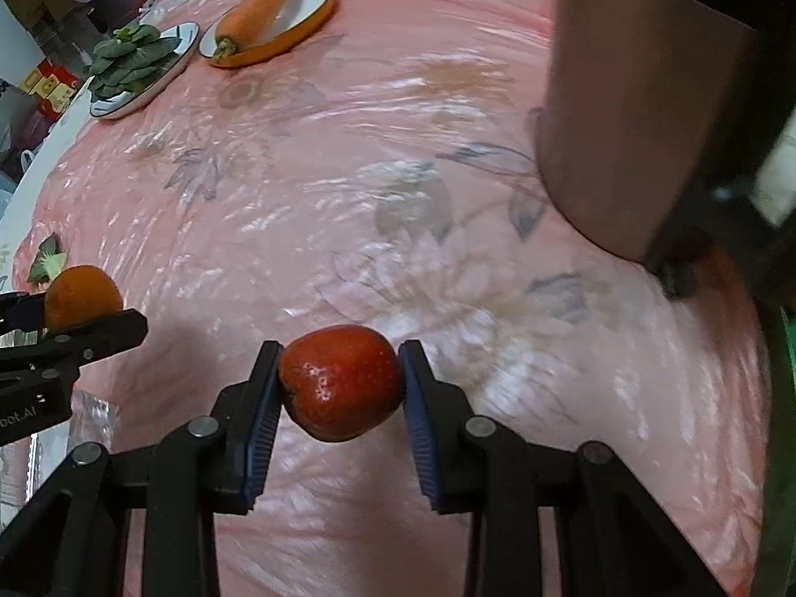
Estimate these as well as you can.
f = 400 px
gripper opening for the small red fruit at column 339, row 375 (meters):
0.032
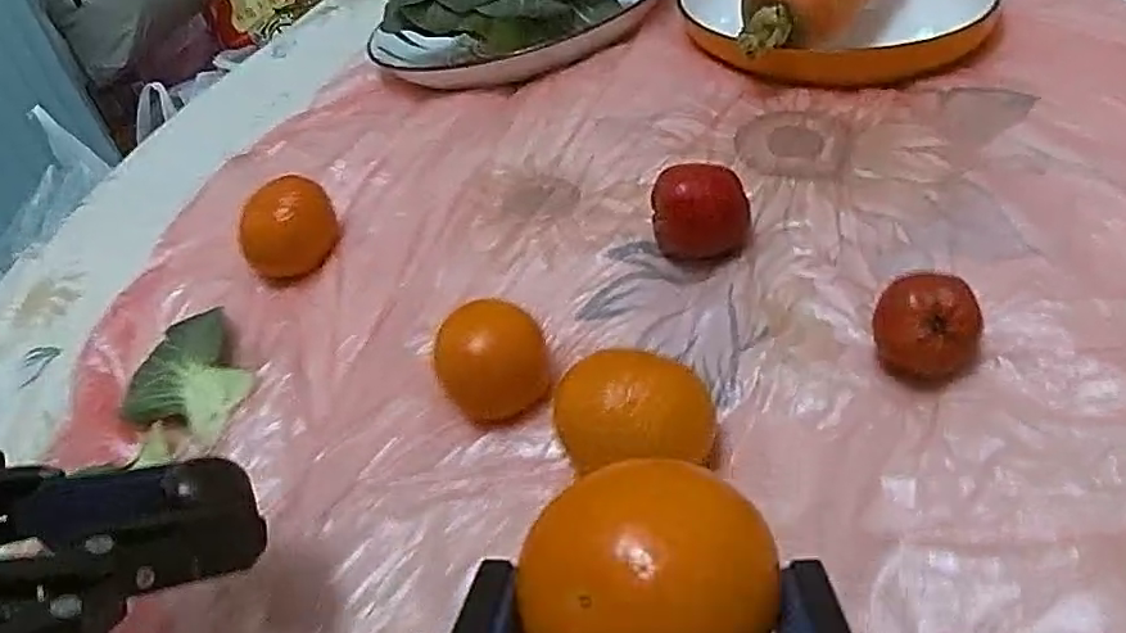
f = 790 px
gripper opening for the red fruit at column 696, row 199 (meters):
0.033
